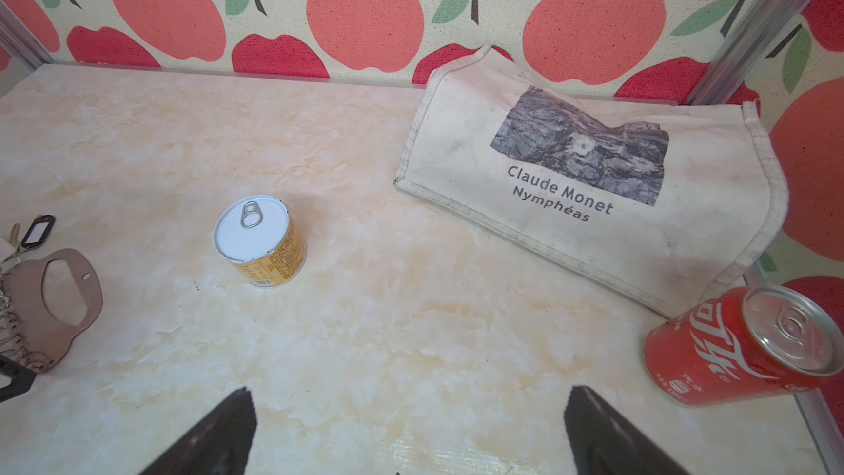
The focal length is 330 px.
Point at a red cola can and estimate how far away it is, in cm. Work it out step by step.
Position in the image: (741, 345)
Edge pixels: (737, 287), (752, 397)
Size in pixels = √((752 − 737)² + (397 − 287)²) = 111 px
Real size ≈ 7.2 cm
Distance from the camera = focal length × real size ÷ size in pixels = 330 × 7.2 ÷ 111 = 21.4 cm
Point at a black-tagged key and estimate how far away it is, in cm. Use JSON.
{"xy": [38, 231], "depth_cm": 41.1}
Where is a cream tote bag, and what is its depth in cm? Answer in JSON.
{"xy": [595, 168], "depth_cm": 33.0}
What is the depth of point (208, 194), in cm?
43.6
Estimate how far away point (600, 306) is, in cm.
33.8
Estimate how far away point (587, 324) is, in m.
0.329
